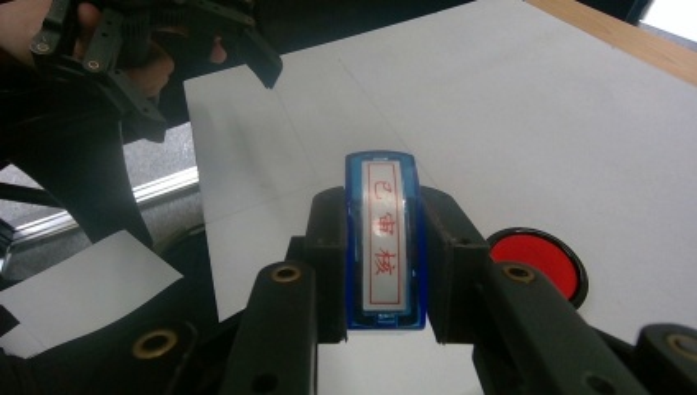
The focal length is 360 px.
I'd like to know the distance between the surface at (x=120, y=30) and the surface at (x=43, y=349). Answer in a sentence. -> Between the surface at (x=120, y=30) and the surface at (x=43, y=349), the distance is 0.232 m.
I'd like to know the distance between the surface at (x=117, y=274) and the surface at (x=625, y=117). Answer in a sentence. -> Between the surface at (x=117, y=274) and the surface at (x=625, y=117), the distance is 0.499 m.
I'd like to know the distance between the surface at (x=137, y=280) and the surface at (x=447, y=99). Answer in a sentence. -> Between the surface at (x=137, y=280) and the surface at (x=447, y=99), the distance is 0.355 m.
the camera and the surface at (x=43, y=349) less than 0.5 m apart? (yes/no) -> yes
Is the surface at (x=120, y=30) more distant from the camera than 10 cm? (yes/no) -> yes
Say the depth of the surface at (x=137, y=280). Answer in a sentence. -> The z-distance from the camera to the surface at (x=137, y=280) is 0.315 m.
